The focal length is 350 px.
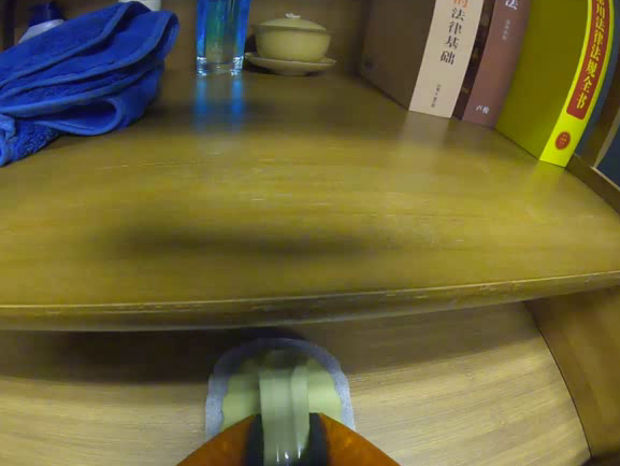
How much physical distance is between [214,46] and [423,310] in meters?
0.336

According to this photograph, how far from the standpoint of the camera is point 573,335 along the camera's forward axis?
212 mm

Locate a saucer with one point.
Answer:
[291, 67]

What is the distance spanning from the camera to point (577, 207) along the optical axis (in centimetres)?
18.1

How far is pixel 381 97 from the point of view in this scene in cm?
29.3

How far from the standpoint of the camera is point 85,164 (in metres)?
0.135

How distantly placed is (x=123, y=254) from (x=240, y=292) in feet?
0.125

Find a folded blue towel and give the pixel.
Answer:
(39,92)

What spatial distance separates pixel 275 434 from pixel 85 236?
107 millimetres

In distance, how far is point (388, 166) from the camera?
0.534 ft

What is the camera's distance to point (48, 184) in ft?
0.389

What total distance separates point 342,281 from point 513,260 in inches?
2.80

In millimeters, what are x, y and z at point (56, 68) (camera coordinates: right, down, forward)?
(-130, -109, 131)

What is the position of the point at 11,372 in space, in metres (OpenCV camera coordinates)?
(-0.196, 0.096, 0.149)

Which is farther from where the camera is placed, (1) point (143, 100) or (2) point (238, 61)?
(2) point (238, 61)

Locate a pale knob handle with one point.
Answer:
(283,387)

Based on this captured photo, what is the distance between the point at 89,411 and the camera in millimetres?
148

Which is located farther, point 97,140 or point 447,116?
point 447,116

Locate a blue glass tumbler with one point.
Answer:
[226, 8]

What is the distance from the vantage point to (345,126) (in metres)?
0.203

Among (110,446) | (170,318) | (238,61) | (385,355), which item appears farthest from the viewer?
(238,61)
